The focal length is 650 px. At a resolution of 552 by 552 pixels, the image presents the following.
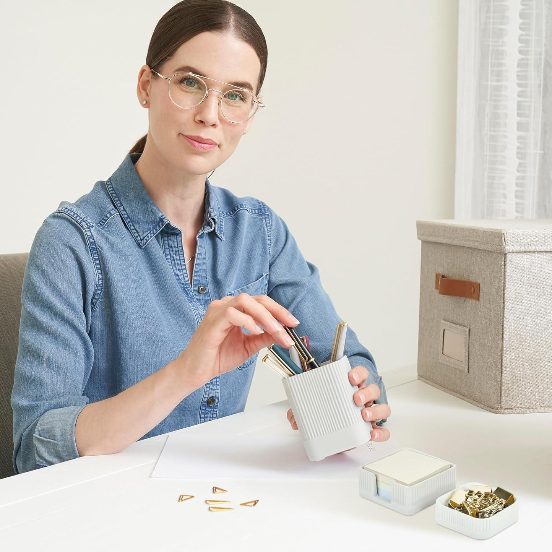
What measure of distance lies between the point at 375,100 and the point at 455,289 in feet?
3.75

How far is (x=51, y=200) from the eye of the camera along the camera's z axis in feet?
6.70

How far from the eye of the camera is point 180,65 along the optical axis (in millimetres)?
921

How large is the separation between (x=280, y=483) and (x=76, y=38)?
5.96 feet

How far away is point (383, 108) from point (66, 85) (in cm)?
98

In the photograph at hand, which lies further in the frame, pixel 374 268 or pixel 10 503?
pixel 374 268

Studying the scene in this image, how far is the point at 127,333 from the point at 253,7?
1590 mm

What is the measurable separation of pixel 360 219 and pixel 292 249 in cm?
94

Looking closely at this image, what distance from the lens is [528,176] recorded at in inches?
64.3

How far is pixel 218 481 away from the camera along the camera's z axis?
2.14 feet

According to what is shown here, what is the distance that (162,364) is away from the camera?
3.08ft

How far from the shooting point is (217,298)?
1019 millimetres

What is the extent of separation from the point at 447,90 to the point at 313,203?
21.9 inches

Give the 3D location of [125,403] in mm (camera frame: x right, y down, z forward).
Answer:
(-170, 144, 737)

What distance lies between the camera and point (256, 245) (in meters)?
1.08

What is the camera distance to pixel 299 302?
3.40ft

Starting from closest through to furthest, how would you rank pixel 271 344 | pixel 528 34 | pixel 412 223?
pixel 271 344 < pixel 528 34 < pixel 412 223

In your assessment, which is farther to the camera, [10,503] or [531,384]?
[531,384]

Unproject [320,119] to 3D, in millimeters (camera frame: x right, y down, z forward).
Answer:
(141, -499, 2080)

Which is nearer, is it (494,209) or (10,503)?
(10,503)

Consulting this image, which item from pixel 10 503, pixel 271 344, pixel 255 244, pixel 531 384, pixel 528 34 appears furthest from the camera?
pixel 528 34

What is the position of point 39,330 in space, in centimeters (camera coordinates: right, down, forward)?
(-29, 7, 79)

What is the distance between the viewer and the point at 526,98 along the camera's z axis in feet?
5.28
